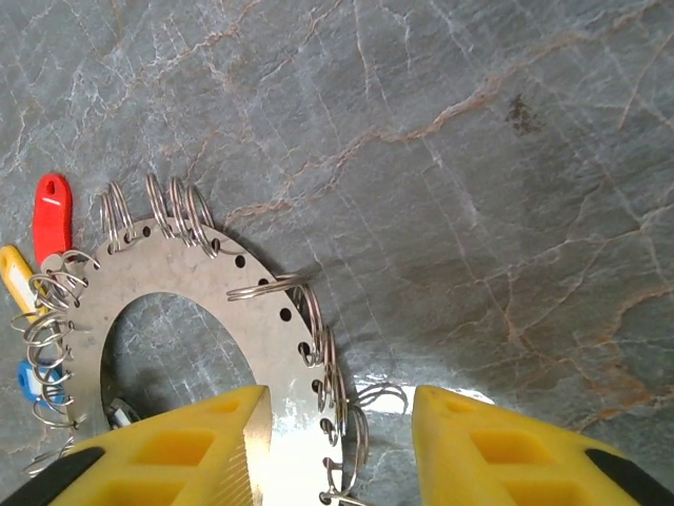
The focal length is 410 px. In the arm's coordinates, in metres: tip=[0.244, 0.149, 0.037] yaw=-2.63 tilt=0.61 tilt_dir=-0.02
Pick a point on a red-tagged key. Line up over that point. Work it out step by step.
Red-tagged key: at (53, 211)
Where the gripper would land: (386, 366)
Offset right in the image ≈ -0.155 m
Offset up in the image ≈ 0.038 m
Image right, in the arm's axes = (cos(yaw), sin(yaw)) = (cos(-2.63), sin(-2.63)) = (-0.872, -0.490)
Image up, in the arm's axes = (-sin(yaw), cos(yaw)) = (0.490, -0.872)
Move = offset right * image right + offset up * image up = -0.155 * (-0.872, -0.490) + 0.038 * (0.490, -0.872) = (0.154, 0.043) m
Goal = tip + move = (0.244, 0.149) + (0.154, 0.043) = (0.398, 0.192) m
Length of the move = sqrt(0.154^2 + 0.043^2) = 0.160 m
Already lined up (within 0.02 m)? 0.160 >= 0.02, so no
